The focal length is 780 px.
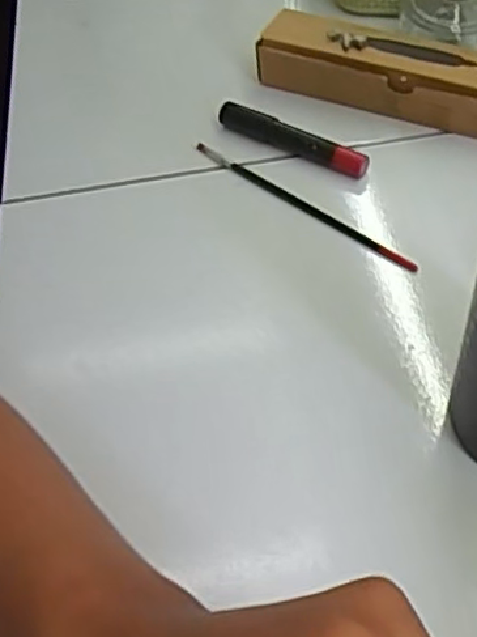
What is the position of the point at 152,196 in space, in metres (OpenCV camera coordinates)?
(-0.055, -0.079, 0.502)

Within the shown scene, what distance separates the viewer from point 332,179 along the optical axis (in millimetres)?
492

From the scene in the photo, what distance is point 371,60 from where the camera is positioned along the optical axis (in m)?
0.500

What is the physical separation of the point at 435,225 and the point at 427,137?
0.064 metres

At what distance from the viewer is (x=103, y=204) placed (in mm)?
504

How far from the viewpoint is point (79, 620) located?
0.245 meters

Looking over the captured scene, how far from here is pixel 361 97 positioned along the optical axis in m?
0.513

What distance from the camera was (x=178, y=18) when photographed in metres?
0.620

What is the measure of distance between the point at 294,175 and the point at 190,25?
0.196m

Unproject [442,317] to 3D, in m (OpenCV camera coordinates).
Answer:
(0.131, -0.002, 0.496)

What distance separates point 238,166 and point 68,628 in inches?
12.55

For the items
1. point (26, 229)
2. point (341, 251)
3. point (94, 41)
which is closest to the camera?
point (341, 251)

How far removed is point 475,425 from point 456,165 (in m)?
0.199

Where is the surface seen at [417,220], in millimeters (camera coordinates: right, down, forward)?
(115, -63, 490)

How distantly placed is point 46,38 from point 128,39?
6.8 cm

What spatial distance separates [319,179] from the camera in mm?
495

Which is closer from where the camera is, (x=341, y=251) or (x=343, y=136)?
(x=341, y=251)

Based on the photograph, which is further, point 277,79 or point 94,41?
point 94,41

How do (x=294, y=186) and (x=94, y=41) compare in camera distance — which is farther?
(x=94, y=41)

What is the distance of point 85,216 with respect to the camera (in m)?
0.506

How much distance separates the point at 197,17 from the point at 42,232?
9.14 inches

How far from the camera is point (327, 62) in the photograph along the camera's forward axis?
50.2 centimetres

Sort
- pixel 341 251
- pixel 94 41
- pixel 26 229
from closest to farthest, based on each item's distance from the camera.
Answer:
pixel 341 251
pixel 26 229
pixel 94 41
